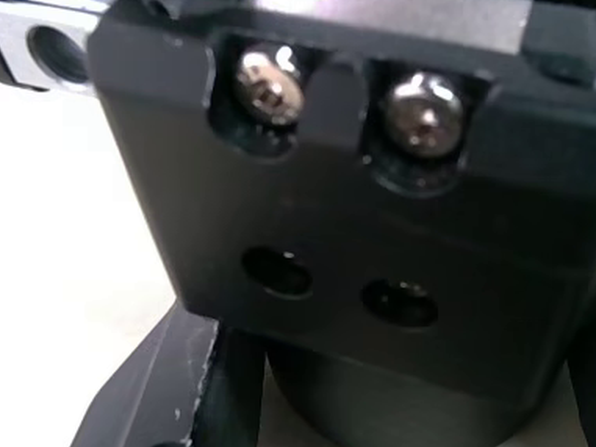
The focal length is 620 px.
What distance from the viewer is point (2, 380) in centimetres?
9.7

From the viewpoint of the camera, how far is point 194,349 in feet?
0.226

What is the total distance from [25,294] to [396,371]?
73 mm

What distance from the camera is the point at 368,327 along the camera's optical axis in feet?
0.185

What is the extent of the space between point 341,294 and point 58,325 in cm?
6.5

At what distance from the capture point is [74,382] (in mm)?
96

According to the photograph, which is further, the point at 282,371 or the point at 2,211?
the point at 2,211

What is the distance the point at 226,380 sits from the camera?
0.224 ft

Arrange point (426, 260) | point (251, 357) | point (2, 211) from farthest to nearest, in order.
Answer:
1. point (2, 211)
2. point (251, 357)
3. point (426, 260)

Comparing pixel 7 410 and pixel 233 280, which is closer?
pixel 233 280

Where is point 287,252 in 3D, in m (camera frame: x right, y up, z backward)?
(-0.001, -0.003, -0.054)

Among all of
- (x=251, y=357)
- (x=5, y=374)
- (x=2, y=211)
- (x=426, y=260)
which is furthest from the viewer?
(x=2, y=211)

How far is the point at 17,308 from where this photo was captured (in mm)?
106

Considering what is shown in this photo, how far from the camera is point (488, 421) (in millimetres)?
75

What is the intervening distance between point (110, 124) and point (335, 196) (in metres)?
0.020

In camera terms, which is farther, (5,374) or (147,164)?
(5,374)

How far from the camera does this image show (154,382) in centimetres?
6.6

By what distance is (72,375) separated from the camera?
97mm

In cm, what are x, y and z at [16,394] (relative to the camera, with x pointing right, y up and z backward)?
(-4.2, -2.6, -9.5)

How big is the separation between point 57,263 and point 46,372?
2.1 cm

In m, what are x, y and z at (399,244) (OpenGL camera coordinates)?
(0.008, -0.002, -0.050)

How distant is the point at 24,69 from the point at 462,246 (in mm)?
49

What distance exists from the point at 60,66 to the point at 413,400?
0.053 m
